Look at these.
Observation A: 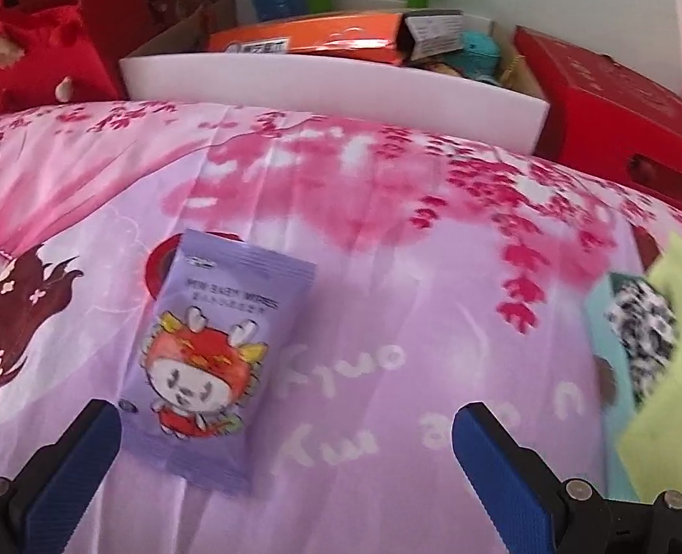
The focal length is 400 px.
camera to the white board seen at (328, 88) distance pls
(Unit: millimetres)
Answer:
315 millimetres.
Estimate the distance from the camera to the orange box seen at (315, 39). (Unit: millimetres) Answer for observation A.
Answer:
311 millimetres.
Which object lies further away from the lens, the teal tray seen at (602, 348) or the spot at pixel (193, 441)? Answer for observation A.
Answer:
The teal tray seen at (602, 348).
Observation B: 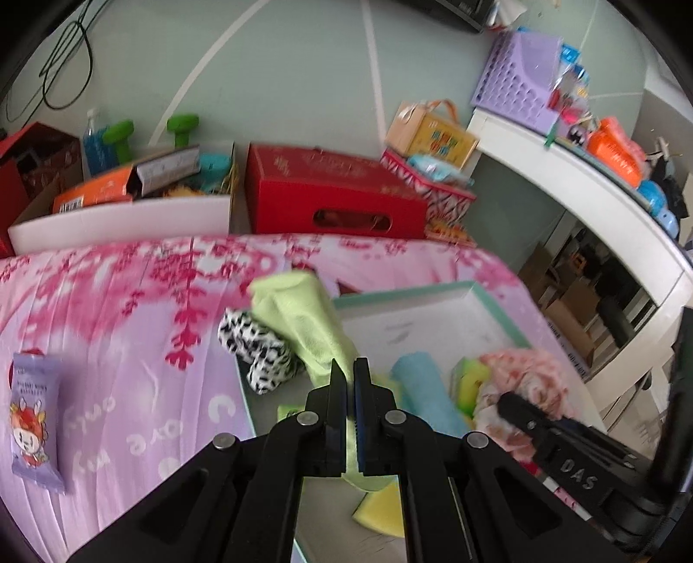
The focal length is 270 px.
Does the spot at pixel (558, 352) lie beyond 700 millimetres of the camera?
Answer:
No.
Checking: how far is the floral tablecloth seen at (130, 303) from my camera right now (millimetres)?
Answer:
189 millimetres.
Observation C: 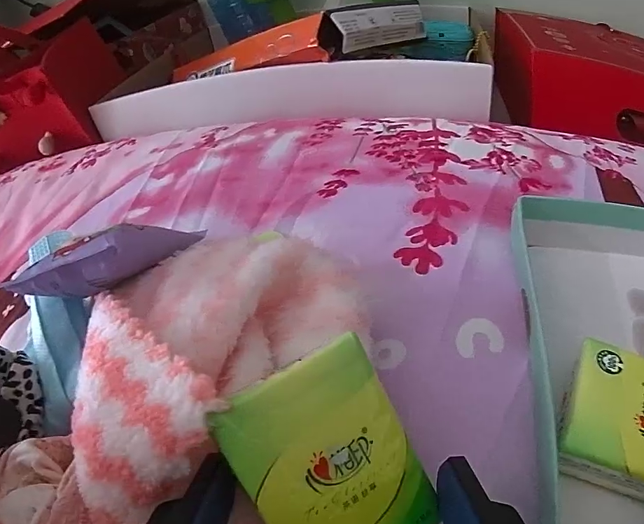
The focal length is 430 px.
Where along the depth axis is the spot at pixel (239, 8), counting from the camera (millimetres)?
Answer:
539 millimetres.
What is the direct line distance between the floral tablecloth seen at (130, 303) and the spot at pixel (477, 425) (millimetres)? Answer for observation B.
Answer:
302 millimetres.
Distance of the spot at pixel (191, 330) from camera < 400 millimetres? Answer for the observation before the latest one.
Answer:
Yes.
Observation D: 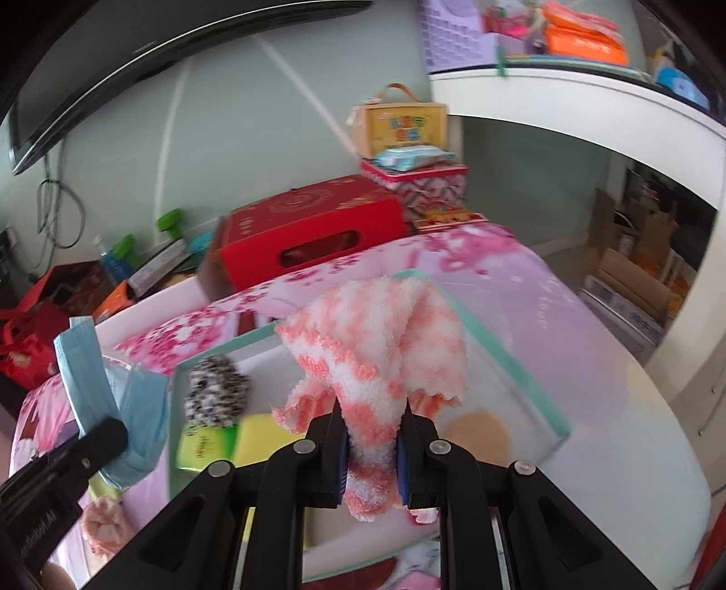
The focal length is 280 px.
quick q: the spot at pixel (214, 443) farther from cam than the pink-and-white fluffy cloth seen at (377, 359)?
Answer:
Yes.
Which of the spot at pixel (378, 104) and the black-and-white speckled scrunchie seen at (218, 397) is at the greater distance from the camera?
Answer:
The spot at pixel (378, 104).
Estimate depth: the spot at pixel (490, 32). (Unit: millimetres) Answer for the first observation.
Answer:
493 millimetres.
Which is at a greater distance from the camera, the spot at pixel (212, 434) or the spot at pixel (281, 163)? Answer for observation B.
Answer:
The spot at pixel (281, 163).
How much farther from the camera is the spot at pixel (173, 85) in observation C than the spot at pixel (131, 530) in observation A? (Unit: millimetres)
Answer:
264 millimetres.
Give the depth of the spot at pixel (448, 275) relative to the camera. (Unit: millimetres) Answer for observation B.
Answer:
362 millimetres.
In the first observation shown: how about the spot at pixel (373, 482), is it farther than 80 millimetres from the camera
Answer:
Yes.
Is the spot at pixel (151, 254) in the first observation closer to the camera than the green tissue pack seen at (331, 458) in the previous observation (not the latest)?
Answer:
No.
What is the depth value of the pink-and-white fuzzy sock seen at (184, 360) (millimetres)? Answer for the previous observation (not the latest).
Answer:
108 millimetres.
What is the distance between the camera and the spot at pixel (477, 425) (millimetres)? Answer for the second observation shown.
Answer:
149 millimetres.
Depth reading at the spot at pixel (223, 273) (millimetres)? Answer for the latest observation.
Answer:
512 millimetres.
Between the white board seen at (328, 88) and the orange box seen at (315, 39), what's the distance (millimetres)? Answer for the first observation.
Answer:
51 millimetres.
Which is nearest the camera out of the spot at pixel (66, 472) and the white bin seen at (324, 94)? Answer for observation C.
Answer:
The spot at pixel (66, 472).
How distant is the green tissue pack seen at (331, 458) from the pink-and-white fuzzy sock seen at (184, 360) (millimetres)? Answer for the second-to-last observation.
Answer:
46 millimetres.
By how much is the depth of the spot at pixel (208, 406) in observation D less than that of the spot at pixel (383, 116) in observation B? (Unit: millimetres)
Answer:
375 millimetres.
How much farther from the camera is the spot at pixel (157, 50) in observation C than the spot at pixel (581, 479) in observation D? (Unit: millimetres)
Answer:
380 millimetres.
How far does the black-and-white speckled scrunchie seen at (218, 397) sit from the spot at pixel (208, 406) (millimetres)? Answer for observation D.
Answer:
12 millimetres.
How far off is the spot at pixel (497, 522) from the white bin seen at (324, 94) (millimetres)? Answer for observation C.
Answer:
345 millimetres.
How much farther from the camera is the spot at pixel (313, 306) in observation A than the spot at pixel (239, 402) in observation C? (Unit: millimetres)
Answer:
97 millimetres.
